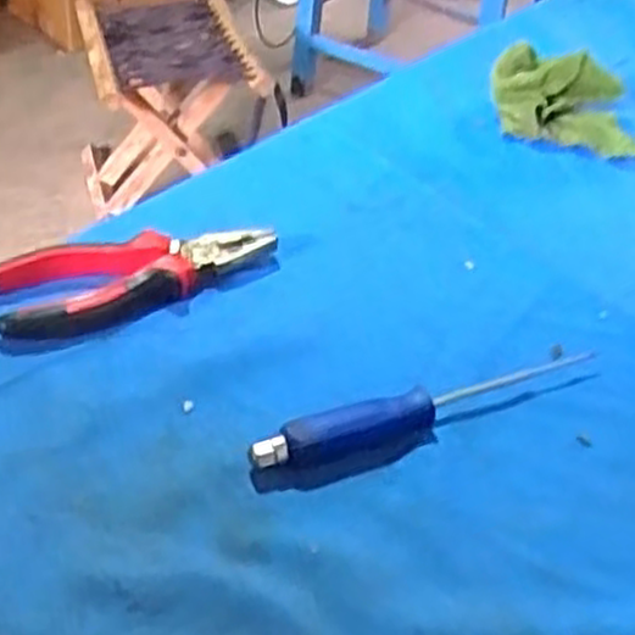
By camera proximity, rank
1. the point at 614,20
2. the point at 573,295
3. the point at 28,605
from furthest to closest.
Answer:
the point at 614,20, the point at 573,295, the point at 28,605

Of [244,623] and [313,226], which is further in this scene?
[313,226]

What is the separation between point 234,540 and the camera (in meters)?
0.397

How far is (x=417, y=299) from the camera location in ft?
1.722

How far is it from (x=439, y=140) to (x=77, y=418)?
0.344 metres

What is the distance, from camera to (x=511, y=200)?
614mm

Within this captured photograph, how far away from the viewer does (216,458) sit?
16.84 inches

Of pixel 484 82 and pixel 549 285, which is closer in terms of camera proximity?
pixel 549 285

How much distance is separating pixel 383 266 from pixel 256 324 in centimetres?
9.1

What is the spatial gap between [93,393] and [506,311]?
0.230m

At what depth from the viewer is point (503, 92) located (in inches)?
27.00

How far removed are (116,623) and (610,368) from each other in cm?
28.3

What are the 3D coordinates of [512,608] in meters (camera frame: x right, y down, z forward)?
(0.078, 0.117, 0.385)

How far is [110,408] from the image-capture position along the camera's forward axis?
440 mm

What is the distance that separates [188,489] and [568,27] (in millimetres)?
593

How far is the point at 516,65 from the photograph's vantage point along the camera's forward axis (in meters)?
0.685

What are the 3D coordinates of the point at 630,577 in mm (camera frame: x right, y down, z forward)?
(130, 108, 402)

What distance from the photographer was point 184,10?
5.023 ft

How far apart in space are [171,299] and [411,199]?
0.179 metres

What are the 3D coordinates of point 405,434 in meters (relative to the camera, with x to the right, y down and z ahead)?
(0.041, 0.055, 0.447)

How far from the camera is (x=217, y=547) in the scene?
393 mm

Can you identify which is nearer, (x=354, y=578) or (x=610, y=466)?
(x=354, y=578)

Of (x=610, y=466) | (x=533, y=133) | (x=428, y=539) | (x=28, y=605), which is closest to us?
(x=28, y=605)
